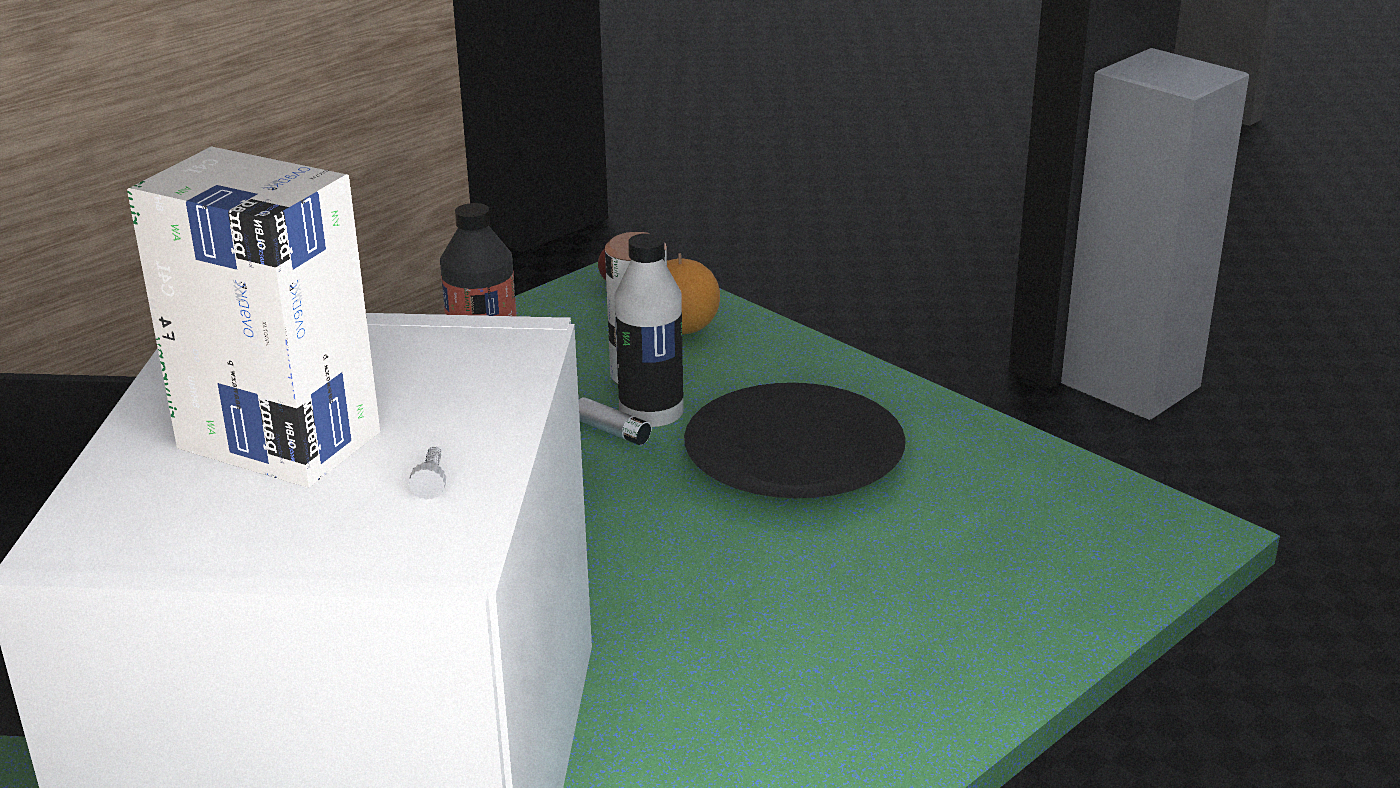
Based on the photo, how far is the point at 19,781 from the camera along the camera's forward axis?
1.09 meters

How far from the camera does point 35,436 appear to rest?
44.14 inches

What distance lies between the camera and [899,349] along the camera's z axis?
3.16 meters

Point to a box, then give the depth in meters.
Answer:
(258, 311), 0.872 meters

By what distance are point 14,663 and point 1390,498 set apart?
7.701 ft

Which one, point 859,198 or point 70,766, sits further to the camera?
point 859,198

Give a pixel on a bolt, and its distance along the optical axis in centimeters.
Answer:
[428, 476], 90.0 centimeters

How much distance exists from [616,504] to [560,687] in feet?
1.04

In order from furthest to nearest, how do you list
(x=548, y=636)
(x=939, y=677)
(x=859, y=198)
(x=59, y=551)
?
(x=859, y=198)
(x=939, y=677)
(x=548, y=636)
(x=59, y=551)

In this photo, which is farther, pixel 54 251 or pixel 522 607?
pixel 54 251

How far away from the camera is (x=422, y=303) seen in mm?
1990

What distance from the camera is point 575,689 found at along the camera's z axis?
1129 mm

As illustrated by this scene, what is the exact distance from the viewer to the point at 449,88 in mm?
1906

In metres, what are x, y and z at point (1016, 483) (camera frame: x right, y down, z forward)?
(0.256, 0.072, 1.384)

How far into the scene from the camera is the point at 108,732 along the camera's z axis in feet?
2.92

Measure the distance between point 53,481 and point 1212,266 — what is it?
219.5cm

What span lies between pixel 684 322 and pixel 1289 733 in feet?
3.77

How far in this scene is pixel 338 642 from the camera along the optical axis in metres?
0.85

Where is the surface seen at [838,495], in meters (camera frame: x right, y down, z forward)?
(0.111, 0.081, 1.371)
